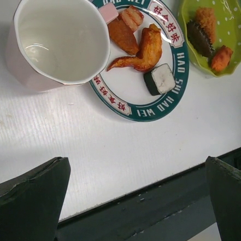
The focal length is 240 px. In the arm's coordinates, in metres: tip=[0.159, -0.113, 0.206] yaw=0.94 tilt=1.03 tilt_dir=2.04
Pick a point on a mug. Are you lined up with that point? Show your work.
Mug: pixel (56, 44)
Where the gripper would land if lowered vertically: (48, 147)
Error right in the picture ≈ -0.001 m
Error up in the picture ≈ 0.120 m
Picture right, in the arm's axes = (cos(yaw), sin(yaw)) = (cos(0.94), sin(0.94)) = (0.590, 0.808)
Picture up, in the arm's axes = (-sin(yaw), cos(yaw)) = (-0.808, 0.590)
Move = error right * picture right + error up * picture up = -0.001 * (0.590, 0.808) + 0.120 * (-0.808, 0.590) = (-0.098, 0.070) m
New position = tip + move = (0.159, -0.113) + (-0.098, 0.070) = (0.061, -0.043) m
Distance to move = sqrt((-0.098)^2 + 0.070^2) = 0.120 m
Lined up (within 0.02 m)? 0.120 >= 0.02, so no
